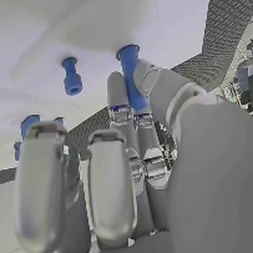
Q1. Next: the point at [217, 47] or the point at [233, 0], which is closer to the camera?
A1. That's the point at [233, 0].

Q2. Work out how far the point at [101, 1] is from the camera's viewpoint. Measure in centimetres. A rough figure will do.
A2. The point at [101, 1] sits about 9 cm away.

Q3. Which of the point at [45, 71] and the point at [90, 101] is the camera farther from?
A3. The point at [90, 101] is further.

Q4. Give me the depth of the point at [53, 3]. Measure in centimetres. A rough figure will do.
A4. I'd estimate 8 cm.

Q5. Judging from the image, how far is the point at [90, 101] from the point at [233, 0] (centimetres)? A rough figure will do.
A5. Looks like 19 cm.

Q6. Compute the depth of the point at [84, 12] in camera coordinates. Measure in centimetres. A rough figure will do.
A6. Estimated at 9 cm.

